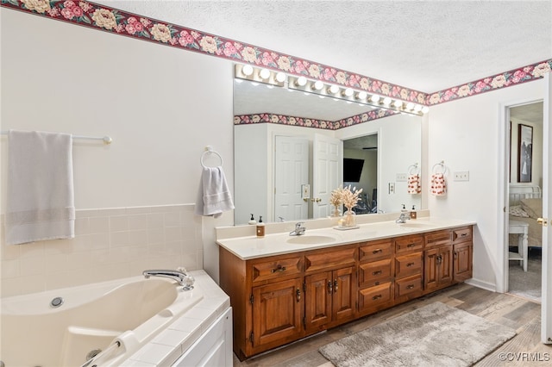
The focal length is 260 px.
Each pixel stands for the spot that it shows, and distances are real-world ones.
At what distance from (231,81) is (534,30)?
2.46m

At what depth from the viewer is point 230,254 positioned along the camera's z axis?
1.98 meters

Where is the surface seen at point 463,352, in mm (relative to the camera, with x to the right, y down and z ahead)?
(1357, 1226, 1910)

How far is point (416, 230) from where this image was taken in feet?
8.67

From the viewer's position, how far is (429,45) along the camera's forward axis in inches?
91.0

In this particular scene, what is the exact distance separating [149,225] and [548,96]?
316cm

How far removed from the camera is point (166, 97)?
2.04 metres

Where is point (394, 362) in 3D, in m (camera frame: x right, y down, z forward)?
(0.82, 1.24, 1.83)

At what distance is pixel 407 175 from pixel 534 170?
130 inches

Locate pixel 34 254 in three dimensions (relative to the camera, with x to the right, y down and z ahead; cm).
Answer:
(-151, 45, 165)

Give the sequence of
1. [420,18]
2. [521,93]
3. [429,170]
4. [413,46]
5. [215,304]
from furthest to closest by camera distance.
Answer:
1. [429,170]
2. [521,93]
3. [413,46]
4. [420,18]
5. [215,304]

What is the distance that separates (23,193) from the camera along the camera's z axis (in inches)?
62.5

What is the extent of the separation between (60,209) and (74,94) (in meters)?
0.77

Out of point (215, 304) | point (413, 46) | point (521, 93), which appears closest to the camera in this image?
point (215, 304)

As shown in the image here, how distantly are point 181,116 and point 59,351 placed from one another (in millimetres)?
1679

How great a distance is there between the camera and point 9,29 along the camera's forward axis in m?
1.60

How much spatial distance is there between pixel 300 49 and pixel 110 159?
1.82 m

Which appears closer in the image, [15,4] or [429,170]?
[15,4]

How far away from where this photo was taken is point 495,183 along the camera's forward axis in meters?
2.96

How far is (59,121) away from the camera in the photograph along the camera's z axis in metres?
1.73

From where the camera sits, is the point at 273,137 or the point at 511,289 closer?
the point at 273,137

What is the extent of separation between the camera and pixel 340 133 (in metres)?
2.91
